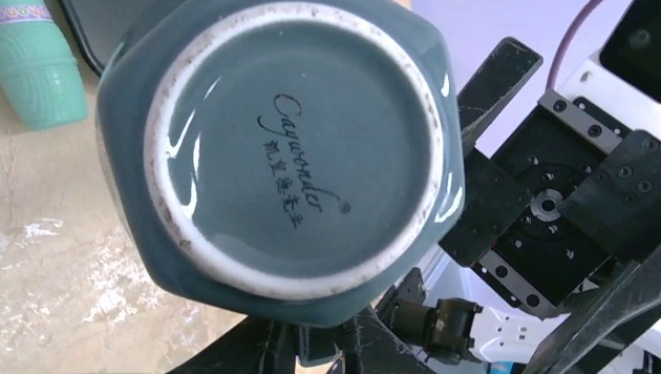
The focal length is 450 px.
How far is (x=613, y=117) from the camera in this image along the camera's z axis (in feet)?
0.68

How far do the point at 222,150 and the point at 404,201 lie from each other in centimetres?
3.3

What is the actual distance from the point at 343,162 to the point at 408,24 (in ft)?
0.09

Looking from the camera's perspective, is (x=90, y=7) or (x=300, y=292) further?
(x=90, y=7)

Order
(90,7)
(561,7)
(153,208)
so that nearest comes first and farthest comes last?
(153,208), (90,7), (561,7)

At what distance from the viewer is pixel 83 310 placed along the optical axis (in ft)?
1.10

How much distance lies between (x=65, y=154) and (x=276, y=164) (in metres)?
0.30

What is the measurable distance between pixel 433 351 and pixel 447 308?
6.3cm

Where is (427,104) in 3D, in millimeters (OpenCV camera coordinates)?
(17, -14, 78)

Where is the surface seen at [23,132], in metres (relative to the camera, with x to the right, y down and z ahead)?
(-0.204, -0.035, 0.305)

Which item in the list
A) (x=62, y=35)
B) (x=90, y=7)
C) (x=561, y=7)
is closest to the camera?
(x=62, y=35)

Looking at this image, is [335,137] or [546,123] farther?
[546,123]

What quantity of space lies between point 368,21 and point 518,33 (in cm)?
69.4

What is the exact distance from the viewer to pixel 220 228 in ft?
0.26

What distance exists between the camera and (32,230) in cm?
30.8

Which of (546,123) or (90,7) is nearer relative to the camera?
(546,123)

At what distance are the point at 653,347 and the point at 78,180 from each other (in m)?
0.49

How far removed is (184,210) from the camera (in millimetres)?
77

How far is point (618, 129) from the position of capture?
0.21 m

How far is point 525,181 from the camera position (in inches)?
8.68

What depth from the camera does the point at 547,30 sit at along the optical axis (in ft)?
2.16

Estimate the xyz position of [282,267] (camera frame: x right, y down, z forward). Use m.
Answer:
(-0.009, 0.014, 0.080)

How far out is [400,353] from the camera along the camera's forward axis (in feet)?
0.27
